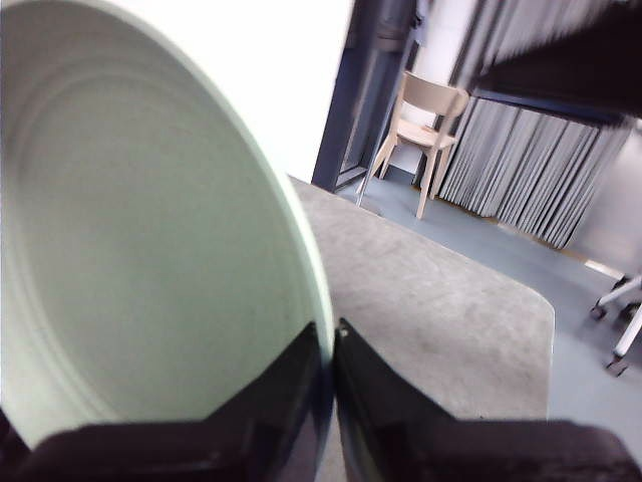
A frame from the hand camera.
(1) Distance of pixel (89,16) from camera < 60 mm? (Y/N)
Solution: N
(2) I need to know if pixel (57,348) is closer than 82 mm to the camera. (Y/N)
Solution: N
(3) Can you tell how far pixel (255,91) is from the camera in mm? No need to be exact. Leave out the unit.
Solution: 1190
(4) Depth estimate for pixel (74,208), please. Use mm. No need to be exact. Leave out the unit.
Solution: 172
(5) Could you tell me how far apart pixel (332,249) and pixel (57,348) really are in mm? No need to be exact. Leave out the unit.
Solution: 561
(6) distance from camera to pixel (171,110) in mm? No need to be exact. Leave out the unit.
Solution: 138
